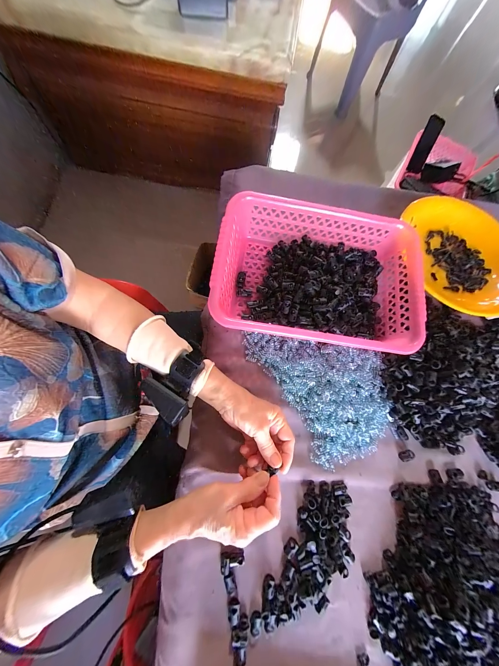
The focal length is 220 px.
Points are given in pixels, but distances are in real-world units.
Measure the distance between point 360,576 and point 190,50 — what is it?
3.627 ft

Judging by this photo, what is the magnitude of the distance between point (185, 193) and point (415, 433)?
1.16m

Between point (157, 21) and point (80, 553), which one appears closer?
point (80, 553)

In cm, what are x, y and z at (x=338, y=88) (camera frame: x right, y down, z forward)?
(52.1, -142.5, 126.5)

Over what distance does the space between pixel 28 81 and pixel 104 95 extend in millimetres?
229

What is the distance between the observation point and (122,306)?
0.28 meters

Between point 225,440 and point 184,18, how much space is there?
964 millimetres

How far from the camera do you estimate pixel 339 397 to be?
1.065 feet

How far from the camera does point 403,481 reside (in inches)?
12.82

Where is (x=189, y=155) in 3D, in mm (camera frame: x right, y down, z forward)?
(-234, -690, 842)

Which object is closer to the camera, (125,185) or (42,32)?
(42,32)

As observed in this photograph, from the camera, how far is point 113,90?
2.134 feet

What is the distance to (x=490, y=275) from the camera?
411 millimetres

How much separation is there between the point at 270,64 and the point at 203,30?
17.8 cm

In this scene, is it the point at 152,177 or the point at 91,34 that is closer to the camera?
the point at 91,34

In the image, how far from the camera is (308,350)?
0.34 m

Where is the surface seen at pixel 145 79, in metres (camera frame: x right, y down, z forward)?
(-0.292, -0.714, 0.611)

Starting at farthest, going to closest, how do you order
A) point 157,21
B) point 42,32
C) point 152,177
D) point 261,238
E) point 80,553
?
point 152,177 > point 42,32 > point 157,21 > point 261,238 > point 80,553

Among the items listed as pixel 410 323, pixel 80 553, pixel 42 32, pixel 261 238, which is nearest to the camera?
pixel 80 553

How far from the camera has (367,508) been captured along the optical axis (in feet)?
1.05

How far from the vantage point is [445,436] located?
33.9 cm

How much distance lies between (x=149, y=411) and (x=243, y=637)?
1.013 ft

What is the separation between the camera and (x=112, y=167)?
0.91 m
